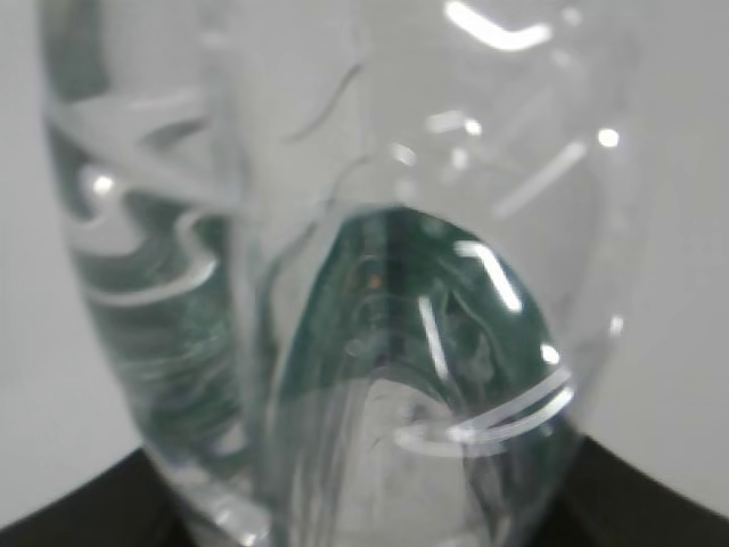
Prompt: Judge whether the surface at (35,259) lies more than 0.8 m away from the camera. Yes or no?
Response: No.

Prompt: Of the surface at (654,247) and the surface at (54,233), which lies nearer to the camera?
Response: The surface at (654,247).

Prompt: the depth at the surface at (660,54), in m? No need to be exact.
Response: 0.32 m.

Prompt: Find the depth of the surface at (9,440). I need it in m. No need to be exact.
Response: 0.31 m.

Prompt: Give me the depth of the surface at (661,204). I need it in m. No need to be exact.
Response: 0.31 m.

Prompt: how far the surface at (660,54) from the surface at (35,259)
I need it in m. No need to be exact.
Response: 0.38 m.

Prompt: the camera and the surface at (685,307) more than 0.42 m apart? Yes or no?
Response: No.

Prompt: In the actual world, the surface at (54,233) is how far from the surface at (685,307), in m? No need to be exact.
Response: 0.37 m.

